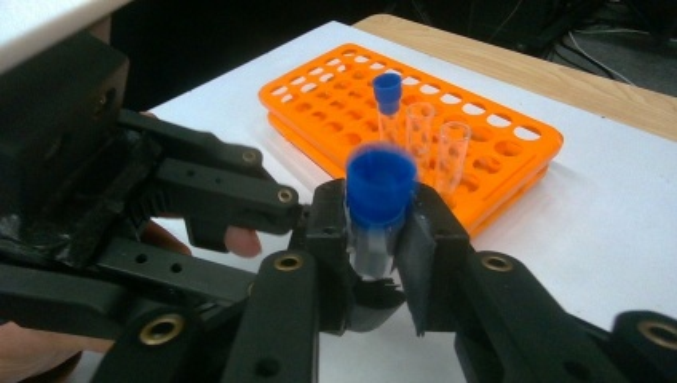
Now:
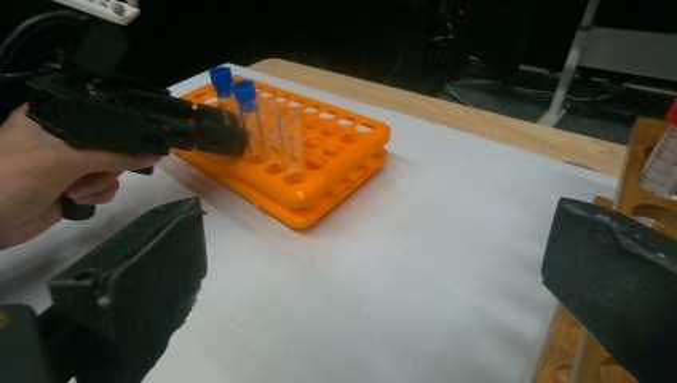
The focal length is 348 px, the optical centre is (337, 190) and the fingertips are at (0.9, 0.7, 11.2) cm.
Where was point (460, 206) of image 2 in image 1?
[655, 252]
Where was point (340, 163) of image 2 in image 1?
[502, 185]
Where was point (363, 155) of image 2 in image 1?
[529, 174]
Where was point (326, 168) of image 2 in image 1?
[484, 190]
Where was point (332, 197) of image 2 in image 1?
[483, 224]
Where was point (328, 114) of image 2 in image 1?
[474, 107]
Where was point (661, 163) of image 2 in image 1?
out of view
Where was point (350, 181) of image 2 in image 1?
[504, 203]
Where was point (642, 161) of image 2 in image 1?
out of view
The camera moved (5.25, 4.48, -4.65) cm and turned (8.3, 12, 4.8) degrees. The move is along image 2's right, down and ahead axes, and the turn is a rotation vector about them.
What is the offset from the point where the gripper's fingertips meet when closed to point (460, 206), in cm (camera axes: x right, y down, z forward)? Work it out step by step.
In image 1: (655, 252)
Lens distortion: small
With the camera's turn undone = (655, 252) rotated by (-8.3, -12, -4.8) degrees = (553, 271)
Disparity in x = 553 - 460 = 93 px
Pixels from centre = 553 - 337 = 216 px
Depth = (focal length * move right - pixels from centre * move ahead) / disparity = (348 * 5.25 - 216 * (-4.65)) / 93 = (1827 - (-1004.4)) / 93 = 2831.4 / 93 = 30.4 cm
Right of the camera = (x - centre x) * depth / focal length = (460 - 337) * 30.4 / 348 = 10.7 cm
Down from the camera = (y - centre y) * depth / focal length = (206 - 190) * 30.4 / 348 = 1.4 cm
From the fingertips = (right, down, depth) - fingertips = (10.7, 1.4, 30.4) - (0.9, 0.7, 11.2) = (9.8, 0.7, 19.2) cm
Between the fingers? no
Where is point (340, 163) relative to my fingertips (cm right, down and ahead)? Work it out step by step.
In image 1: (502, 185)
Lens distortion: small
With the camera's turn undone = (502, 185) rotated by (-8.3, -12, -4.8) degrees = (421, 224)
Disparity in x = 421 - 340 = 81 px
Pixels from centre = 421 - 337 = 84 px
Depth = (focal length * move right - pixels from centre * move ahead) / disparity = (348 * 5.25 - 84 * (-4.65)) / 81 = (1827 - (-390.6)) / 81 = 2217.6 / 81 = 27.4 cm
Right of the camera = (x - centre x) * depth / focal length = (340 - 337) * 27.4 / 348 = 0.2 cm
Down from the camera = (y - centre y) * depth / focal length = (163 - 190) * 27.4 / 348 = -2.1 cm
From the fingertips = (right, down, depth) - fingertips = (0.2, -2.1, 27.4) - (0.9, 0.7, 11.2) = (-0.7, -2.8, 16.2) cm
Between the fingers? no
